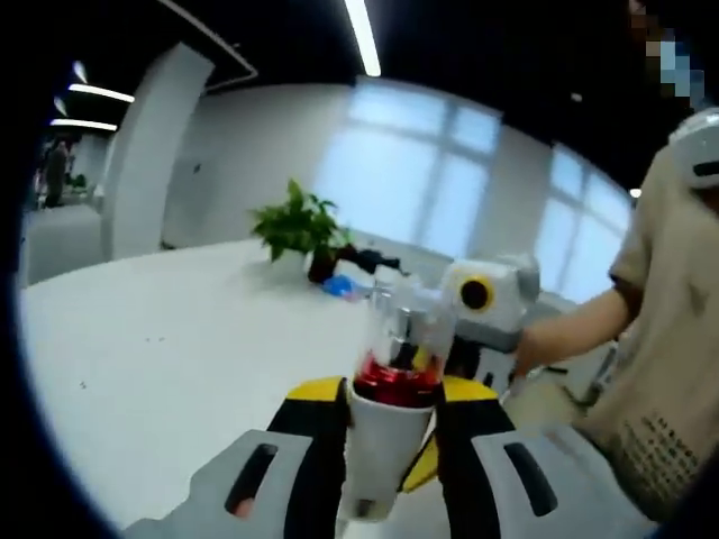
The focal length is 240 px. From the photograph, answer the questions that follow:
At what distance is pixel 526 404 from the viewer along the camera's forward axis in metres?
1.58

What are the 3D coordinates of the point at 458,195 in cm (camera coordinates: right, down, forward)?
(73.3, -77.4, 211.9)

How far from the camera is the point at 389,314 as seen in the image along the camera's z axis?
92mm

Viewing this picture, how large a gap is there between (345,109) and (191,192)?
2084 millimetres

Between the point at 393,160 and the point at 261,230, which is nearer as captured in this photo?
the point at 261,230

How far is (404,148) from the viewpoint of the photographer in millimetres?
2054

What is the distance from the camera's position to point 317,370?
17.43 inches

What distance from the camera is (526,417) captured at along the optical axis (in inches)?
55.74

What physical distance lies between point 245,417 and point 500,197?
2.48m

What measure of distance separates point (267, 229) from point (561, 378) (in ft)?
10.35

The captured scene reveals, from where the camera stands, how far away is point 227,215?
7.106 feet

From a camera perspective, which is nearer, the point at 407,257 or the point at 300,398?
the point at 300,398

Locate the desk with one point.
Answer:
[157, 371]

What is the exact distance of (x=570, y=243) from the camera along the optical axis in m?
2.06

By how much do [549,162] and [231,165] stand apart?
352.6 cm

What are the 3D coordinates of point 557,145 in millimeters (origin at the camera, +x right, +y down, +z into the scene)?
(2006, -1503, 1863)

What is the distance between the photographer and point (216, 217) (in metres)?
2.17
